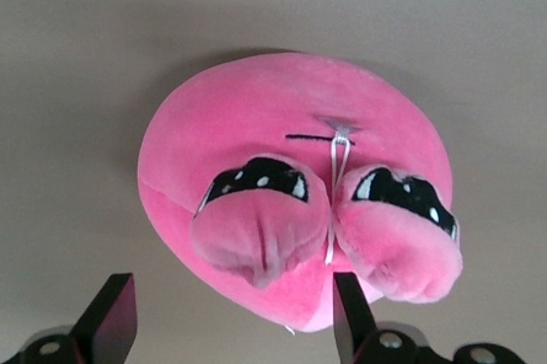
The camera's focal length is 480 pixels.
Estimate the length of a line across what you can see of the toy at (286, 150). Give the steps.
Actual size ≈ 14.8 cm
Endpoints: (263, 55), (330, 322)
Size in pixels = sqrt((330 - 263)^2 + (322 - 55)^2) = 275 px
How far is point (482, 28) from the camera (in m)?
0.326
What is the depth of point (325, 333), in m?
0.406
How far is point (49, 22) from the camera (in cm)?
33.0
